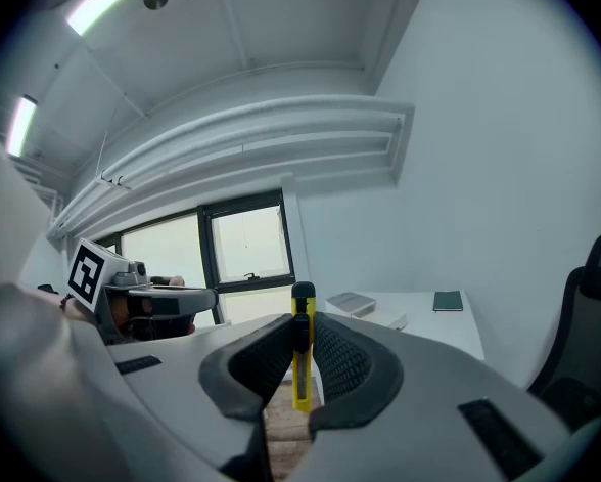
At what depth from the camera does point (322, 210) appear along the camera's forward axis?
48.48 inches

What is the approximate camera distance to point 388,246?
120.4 centimetres

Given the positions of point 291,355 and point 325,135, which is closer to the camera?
point 291,355

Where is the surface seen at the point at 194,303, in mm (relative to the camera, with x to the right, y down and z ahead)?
(-126, 74, 158)

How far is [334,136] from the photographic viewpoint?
1.099 m

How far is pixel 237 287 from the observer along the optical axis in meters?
1.488

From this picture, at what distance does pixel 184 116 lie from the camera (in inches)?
27.51

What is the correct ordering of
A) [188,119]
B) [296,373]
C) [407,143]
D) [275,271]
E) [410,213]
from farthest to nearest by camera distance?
[275,271]
[410,213]
[407,143]
[188,119]
[296,373]

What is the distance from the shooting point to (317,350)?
9.7 centimetres

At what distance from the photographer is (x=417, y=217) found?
40.07 inches

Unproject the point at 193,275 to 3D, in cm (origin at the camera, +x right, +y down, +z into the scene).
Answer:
(-118.4, 38.8, 151.4)

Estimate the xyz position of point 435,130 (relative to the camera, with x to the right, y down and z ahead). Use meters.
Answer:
(0.823, -0.676, 0.620)

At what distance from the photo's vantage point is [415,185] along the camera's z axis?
96.9cm

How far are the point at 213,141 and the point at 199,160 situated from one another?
292 millimetres

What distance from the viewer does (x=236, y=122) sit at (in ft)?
2.501

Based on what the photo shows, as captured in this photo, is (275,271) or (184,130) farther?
(275,271)

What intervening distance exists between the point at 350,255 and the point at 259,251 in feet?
2.867

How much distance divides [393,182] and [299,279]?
46.92 inches

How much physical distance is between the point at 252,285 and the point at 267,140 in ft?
4.260

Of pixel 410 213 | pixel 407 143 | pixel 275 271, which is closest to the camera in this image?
pixel 407 143

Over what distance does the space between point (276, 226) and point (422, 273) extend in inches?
54.39

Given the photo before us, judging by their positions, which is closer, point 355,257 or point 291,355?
point 291,355

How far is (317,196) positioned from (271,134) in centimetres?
59.2
